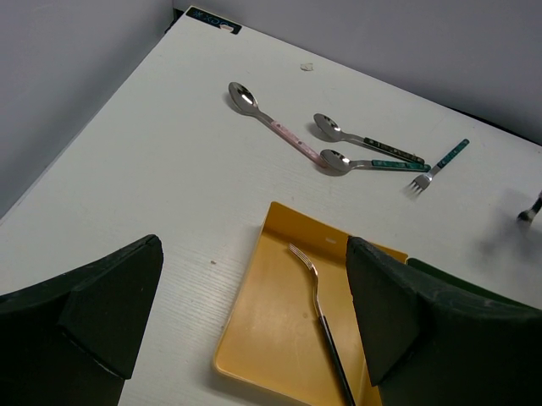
- When you look at this photo, can you tell me which of the two, the spot at (539, 211) or the spot at (96, 178), is positioned farther away from the camera that took it?
= spot at (539, 211)
- Is the spot at (345, 64) in front of the spot at (115, 13), as seen from the camera?
= no
- Give the depth of the spot at (179, 381) relative to the camera. In centimetres, please.
= 35.2
- Would you say the spot at (177, 180) is behind the spot at (362, 363), depth-wise, from the camera's view?
= yes
- Between the spot at (539, 211) and the spot at (96, 178), what's the distance in centimetres?
= 73.2
